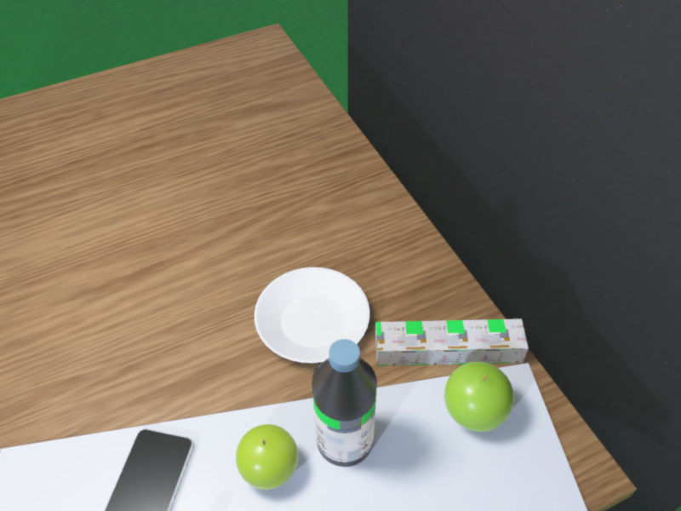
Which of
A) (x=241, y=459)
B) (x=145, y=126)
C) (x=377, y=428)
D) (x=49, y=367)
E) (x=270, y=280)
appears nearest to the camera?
(x=241, y=459)

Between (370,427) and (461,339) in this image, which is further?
(461,339)

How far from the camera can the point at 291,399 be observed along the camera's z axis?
0.860 meters

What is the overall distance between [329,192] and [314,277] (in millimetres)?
182

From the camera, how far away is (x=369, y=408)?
28.03 inches

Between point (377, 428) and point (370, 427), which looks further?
point (377, 428)

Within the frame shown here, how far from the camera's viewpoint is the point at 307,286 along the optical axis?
3.148ft

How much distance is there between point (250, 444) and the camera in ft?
2.471

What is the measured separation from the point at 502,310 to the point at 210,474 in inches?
27.04

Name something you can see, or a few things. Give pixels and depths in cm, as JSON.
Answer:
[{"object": "plate", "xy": [311, 313], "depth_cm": 93.7}, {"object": "box", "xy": [450, 342], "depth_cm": 86.7}]

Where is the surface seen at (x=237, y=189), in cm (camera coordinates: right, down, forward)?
(-16.3, -10.5, 109.4)

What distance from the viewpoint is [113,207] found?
42.20 inches

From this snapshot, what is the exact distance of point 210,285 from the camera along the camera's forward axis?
3.195 ft

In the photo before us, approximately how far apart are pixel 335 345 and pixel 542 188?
0.510m

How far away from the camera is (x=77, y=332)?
92.6cm

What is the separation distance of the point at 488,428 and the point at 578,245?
1.136 feet

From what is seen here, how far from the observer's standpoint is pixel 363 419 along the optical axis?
0.721 metres

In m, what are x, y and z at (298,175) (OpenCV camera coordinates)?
(-0.068, -0.129, 1.113)
